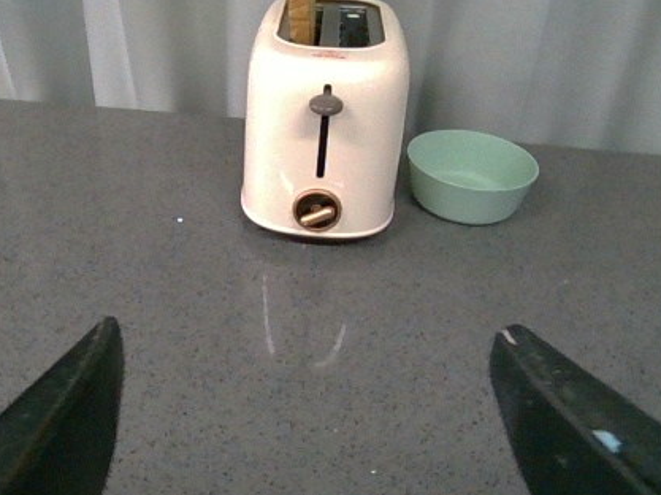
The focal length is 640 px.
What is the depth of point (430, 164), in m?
0.645
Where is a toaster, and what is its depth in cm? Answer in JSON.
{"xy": [327, 102], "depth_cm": 44.6}
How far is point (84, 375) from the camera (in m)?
0.084
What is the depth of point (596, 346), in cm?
44.7
